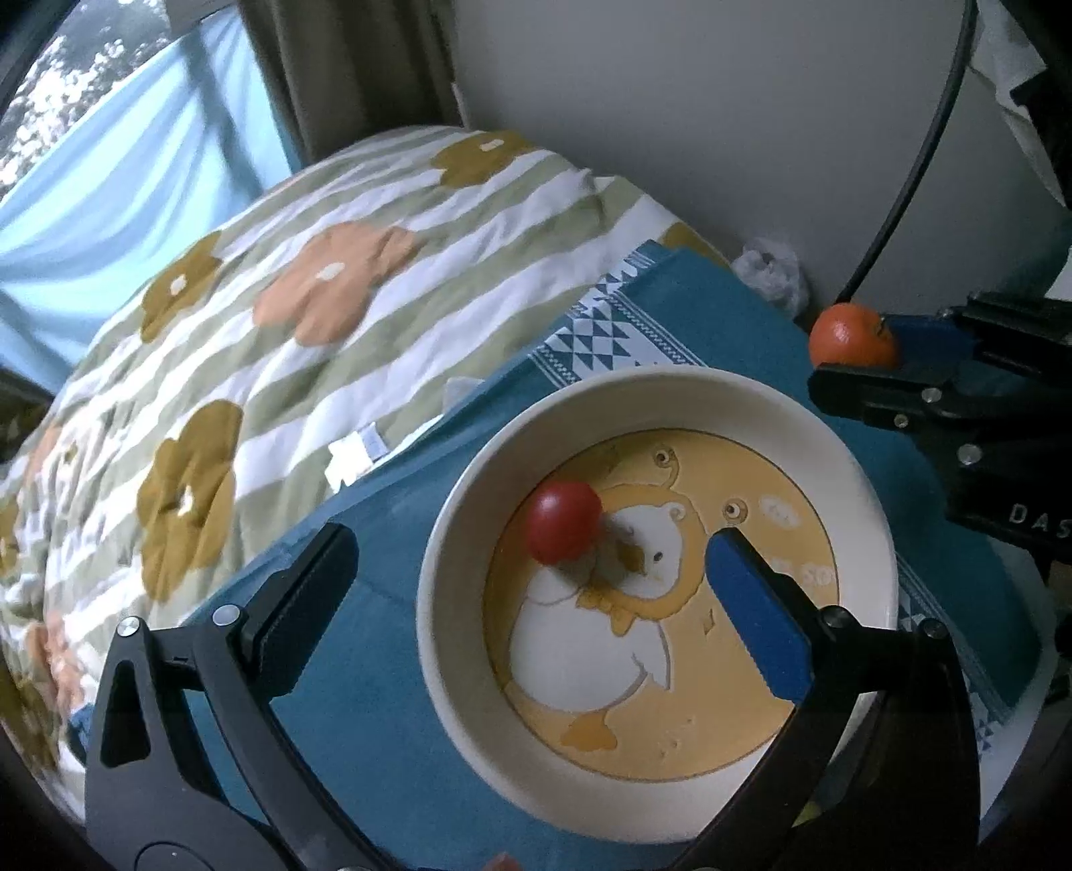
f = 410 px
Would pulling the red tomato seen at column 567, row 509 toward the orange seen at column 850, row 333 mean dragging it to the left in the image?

no

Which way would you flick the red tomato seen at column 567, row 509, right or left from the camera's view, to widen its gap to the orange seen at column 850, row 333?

left

